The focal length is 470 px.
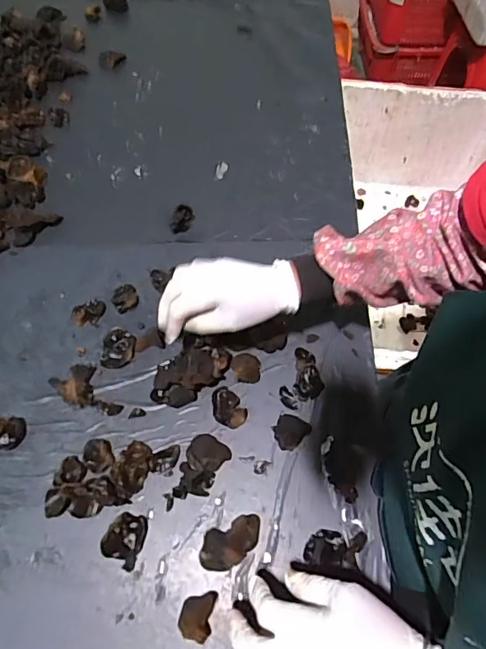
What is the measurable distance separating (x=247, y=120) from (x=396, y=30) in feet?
3.922

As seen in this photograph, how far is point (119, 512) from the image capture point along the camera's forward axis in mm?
511

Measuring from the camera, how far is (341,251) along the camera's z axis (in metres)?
0.433

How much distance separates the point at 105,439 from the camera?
543 millimetres

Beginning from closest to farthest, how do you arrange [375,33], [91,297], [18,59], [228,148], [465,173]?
[91,297] → [228,148] → [18,59] → [465,173] → [375,33]

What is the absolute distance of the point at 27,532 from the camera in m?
0.509

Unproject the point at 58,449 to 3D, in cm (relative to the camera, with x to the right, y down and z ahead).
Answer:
(-19.1, 12.7, 53.9)

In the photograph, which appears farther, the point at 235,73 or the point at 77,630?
the point at 235,73

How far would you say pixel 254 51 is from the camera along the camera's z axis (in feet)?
2.486

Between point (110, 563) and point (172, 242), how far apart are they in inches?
14.38

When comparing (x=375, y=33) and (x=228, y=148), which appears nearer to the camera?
(x=228, y=148)

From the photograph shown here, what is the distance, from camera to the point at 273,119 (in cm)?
71.6

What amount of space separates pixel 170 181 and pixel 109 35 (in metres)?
0.351

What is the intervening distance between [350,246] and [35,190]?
0.466 metres

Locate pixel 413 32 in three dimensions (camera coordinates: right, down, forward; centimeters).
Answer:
(60.7, -104.2, 149.6)

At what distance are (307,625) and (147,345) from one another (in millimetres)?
323

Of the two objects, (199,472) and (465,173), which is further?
(465,173)

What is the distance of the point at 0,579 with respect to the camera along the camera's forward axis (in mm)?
498

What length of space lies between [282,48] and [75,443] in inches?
27.49

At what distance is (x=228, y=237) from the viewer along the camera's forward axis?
630mm

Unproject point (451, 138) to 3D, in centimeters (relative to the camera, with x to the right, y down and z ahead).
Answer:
(50.4, -44.9, 103.3)

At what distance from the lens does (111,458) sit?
523 millimetres

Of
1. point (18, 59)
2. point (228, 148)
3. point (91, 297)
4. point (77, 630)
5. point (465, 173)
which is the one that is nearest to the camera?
point (77, 630)
